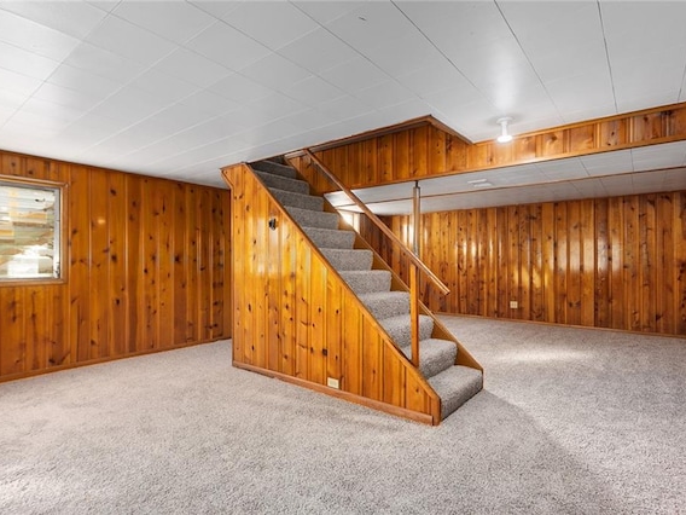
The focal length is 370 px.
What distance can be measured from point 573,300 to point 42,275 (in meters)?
7.46

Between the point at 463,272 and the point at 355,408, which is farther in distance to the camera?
the point at 463,272

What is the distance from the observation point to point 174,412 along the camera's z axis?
2.76 metres

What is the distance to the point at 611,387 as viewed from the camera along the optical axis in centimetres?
335

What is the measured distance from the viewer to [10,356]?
11.7ft

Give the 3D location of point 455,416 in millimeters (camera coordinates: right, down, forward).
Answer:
(806, 1138, 2709)

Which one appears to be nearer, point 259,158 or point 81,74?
point 81,74

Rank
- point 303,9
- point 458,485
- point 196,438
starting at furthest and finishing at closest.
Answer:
point 196,438 > point 458,485 > point 303,9

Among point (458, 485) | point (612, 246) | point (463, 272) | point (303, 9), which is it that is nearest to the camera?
point (303, 9)

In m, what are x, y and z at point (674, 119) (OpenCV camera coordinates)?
(2.31, -0.96, 2.68)

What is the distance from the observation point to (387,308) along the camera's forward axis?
3.43 m

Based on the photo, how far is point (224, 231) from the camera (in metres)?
5.47

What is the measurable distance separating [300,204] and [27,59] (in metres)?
2.57

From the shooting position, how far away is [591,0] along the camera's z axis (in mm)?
1569

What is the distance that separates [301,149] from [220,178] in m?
1.70

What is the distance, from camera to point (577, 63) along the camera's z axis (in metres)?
2.04

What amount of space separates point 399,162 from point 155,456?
3.09m

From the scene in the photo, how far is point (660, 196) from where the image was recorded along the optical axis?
18.7ft

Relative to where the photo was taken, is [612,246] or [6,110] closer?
[6,110]

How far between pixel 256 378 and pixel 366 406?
124 centimetres

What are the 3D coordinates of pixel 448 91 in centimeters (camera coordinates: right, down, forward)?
(66, -104, 238)

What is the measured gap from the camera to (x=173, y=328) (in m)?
4.84

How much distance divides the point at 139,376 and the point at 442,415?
290cm
